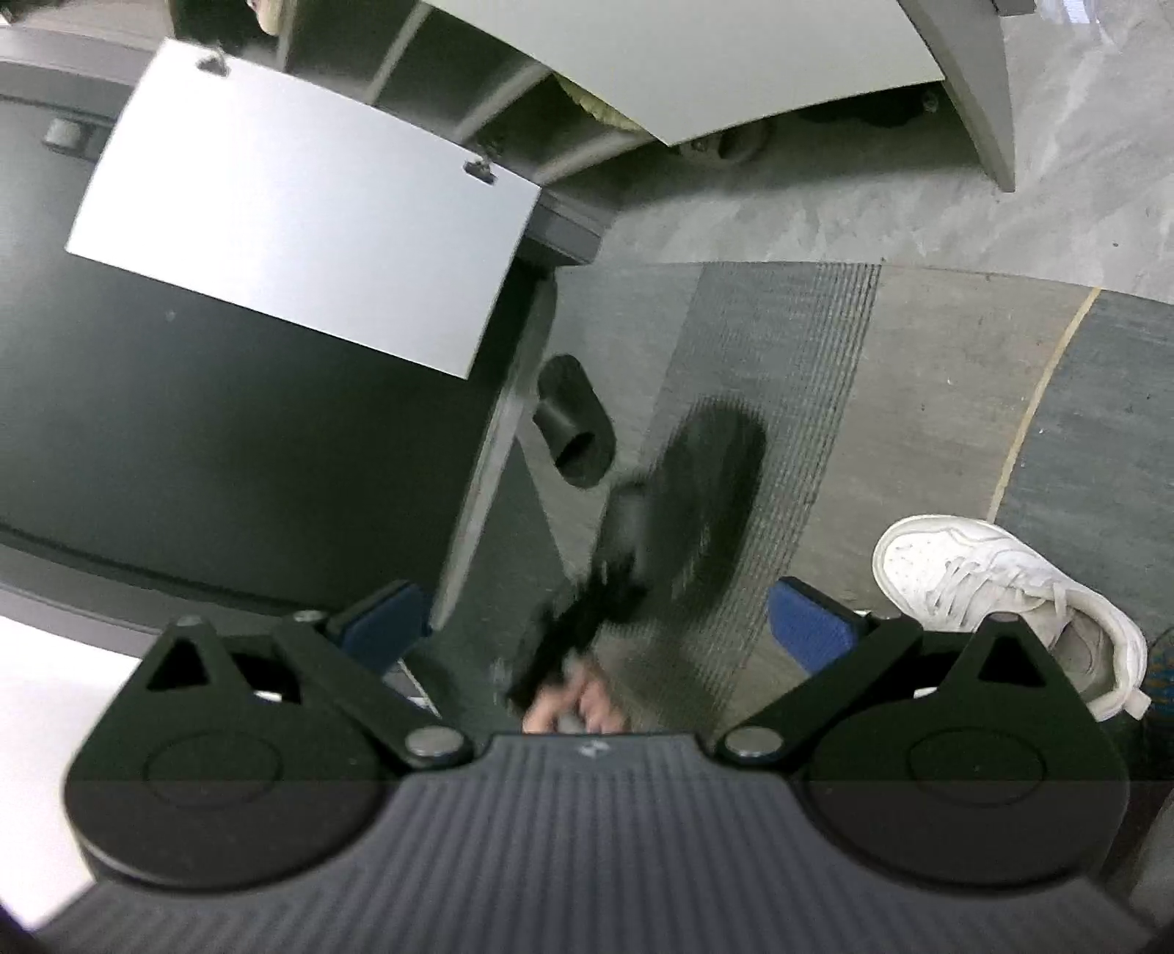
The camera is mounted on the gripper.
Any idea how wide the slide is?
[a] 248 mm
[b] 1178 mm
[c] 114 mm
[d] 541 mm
[c]
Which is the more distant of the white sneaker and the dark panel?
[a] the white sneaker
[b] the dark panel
[b]
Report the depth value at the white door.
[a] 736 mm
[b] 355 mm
[a]
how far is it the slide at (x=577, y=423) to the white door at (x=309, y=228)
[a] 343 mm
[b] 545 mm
[b]
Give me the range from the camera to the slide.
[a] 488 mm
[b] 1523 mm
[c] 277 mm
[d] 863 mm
[d]
